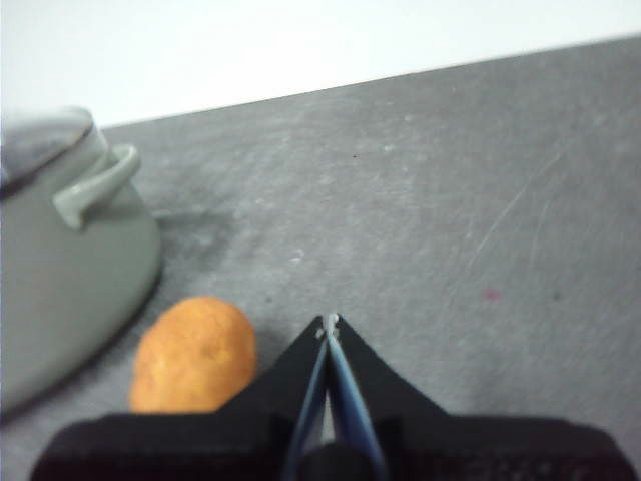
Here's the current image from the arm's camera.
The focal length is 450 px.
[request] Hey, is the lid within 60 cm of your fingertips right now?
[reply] Yes
